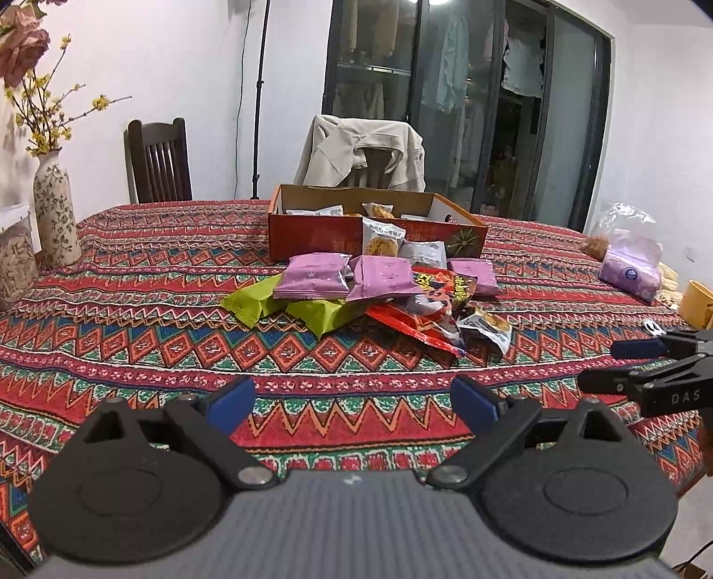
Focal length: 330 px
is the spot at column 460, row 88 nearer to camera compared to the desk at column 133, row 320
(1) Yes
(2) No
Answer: 2
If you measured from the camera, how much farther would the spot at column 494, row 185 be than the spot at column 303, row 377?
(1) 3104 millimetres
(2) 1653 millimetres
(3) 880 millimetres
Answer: 1
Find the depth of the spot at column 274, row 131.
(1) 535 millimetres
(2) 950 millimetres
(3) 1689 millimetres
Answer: 3
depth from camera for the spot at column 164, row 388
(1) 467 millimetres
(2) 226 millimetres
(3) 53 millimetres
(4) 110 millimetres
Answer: 2
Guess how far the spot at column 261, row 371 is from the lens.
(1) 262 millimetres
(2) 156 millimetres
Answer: 1
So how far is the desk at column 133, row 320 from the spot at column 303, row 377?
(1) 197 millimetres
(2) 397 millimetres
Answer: 1
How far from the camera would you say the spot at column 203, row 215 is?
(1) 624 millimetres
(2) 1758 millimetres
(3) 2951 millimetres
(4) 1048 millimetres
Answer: 1
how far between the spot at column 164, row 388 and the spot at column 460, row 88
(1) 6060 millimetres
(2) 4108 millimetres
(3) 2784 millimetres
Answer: 3
